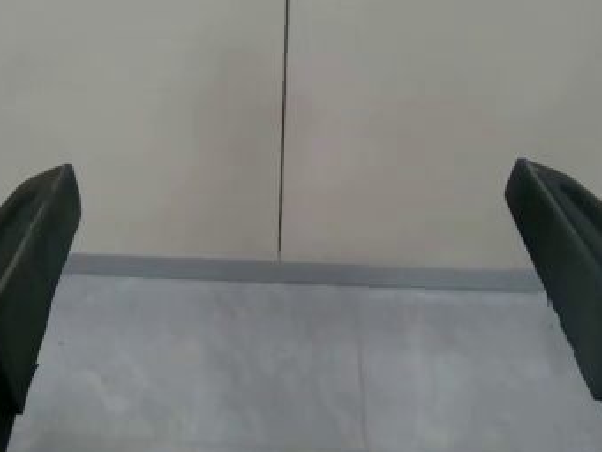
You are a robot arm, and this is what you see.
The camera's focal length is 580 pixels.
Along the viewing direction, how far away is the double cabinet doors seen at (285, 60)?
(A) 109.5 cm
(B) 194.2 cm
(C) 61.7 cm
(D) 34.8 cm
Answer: C
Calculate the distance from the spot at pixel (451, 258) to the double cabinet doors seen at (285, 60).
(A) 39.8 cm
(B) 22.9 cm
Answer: A
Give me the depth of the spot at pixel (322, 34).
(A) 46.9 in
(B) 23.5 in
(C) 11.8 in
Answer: B
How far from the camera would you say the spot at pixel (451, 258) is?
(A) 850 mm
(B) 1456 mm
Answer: A
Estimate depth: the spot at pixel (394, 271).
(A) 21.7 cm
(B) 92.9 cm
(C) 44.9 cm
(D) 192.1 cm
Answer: B
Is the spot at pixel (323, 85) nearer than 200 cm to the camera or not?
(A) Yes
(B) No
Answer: A
